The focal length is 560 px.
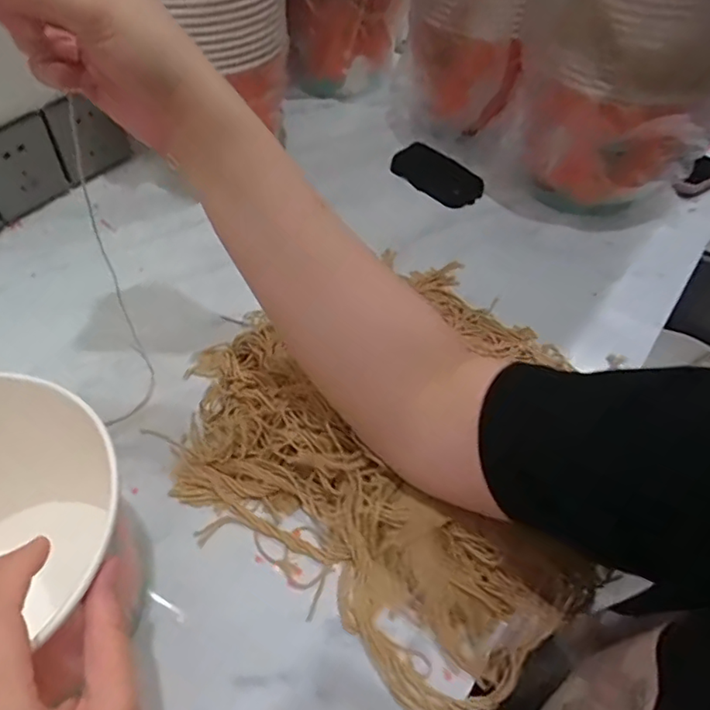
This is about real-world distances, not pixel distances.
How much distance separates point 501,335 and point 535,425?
137mm

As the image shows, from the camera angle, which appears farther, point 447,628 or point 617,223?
point 617,223

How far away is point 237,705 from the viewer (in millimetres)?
321

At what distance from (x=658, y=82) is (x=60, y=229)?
0.580m

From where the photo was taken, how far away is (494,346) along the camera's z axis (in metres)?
0.453

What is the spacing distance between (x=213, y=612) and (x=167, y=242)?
34.7cm

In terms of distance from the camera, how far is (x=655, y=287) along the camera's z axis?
1.868ft

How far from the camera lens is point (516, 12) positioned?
54.5 centimetres

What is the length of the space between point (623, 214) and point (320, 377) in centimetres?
42.4

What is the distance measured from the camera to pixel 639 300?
1.873 feet

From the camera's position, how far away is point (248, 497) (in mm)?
390

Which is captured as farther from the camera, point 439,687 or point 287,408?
point 287,408

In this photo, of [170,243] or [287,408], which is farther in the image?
[170,243]

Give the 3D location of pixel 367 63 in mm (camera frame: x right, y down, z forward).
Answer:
(13, -372, 719)

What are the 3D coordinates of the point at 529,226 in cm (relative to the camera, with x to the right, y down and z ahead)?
(17.8, -13.3, 60.4)

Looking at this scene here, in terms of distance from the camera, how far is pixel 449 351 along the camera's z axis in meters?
0.350

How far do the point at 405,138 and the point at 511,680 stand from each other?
58.3cm

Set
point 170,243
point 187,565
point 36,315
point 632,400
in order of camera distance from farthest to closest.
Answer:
point 170,243 → point 36,315 → point 187,565 → point 632,400

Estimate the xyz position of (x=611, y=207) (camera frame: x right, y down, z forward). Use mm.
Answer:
(259, -151, 605)

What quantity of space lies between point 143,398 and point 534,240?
0.413m

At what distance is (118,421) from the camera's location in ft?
1.419

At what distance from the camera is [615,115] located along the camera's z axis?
0.505 m

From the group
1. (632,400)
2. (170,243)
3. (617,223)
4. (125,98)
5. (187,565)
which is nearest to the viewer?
(125,98)
